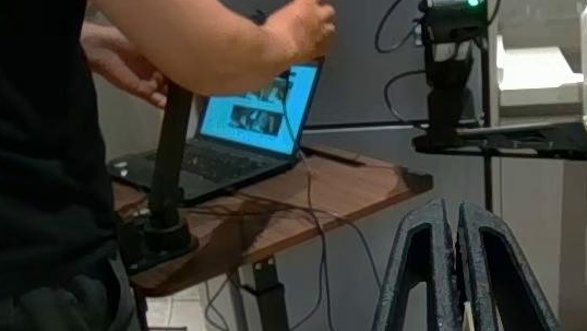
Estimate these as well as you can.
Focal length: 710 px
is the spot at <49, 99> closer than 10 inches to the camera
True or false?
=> false
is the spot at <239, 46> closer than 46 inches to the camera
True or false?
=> true
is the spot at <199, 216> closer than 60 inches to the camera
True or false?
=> true
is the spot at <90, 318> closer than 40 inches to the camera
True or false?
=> true
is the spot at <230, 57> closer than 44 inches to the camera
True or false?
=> true
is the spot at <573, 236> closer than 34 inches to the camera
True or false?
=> false
